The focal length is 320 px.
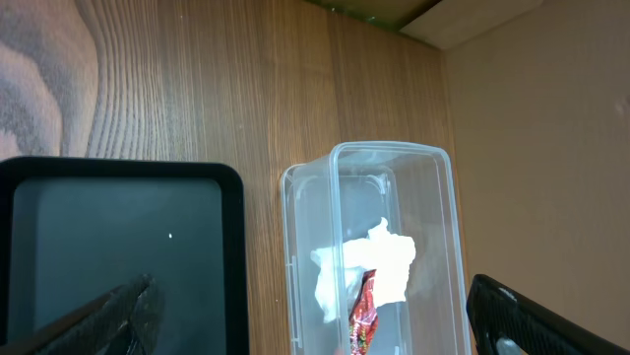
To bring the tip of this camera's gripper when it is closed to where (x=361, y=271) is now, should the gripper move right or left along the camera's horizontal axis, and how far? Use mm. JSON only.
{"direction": "right", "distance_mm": 55}

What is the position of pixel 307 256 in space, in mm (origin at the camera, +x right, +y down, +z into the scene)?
(-10, 92, 375)

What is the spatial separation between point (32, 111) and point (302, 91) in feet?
0.909

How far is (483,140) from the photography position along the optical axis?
0.548 meters

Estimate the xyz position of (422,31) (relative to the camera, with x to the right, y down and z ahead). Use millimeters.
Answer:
(185, -255, 550)

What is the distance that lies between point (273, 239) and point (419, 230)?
0.679 ft

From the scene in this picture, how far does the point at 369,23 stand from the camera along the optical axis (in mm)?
512

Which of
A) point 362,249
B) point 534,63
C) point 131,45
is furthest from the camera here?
point 534,63

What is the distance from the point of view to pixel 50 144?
0.270m

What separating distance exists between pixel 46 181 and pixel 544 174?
0.604m

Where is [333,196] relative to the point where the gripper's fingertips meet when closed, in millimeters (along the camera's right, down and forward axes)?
(17, -17, 204)

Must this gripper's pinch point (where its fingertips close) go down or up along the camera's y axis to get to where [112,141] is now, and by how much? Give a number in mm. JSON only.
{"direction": "up", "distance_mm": 68}

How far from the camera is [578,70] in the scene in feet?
1.443

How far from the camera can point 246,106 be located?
0.375 meters

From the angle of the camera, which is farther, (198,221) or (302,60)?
(302,60)

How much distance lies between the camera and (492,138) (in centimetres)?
53.5

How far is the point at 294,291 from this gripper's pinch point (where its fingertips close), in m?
0.298

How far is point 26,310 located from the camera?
247mm

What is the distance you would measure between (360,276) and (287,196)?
127mm

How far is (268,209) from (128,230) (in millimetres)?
143

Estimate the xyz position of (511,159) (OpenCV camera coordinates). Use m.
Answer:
(0.315, -0.031, 0.511)

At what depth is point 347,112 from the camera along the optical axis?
0.462 metres

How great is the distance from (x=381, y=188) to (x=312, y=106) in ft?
0.522

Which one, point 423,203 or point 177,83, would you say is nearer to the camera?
point 177,83

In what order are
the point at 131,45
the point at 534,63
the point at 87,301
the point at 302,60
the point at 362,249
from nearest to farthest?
1. the point at 87,301
2. the point at 131,45
3. the point at 362,249
4. the point at 302,60
5. the point at 534,63

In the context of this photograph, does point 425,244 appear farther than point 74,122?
Yes

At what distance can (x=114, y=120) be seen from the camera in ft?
0.980
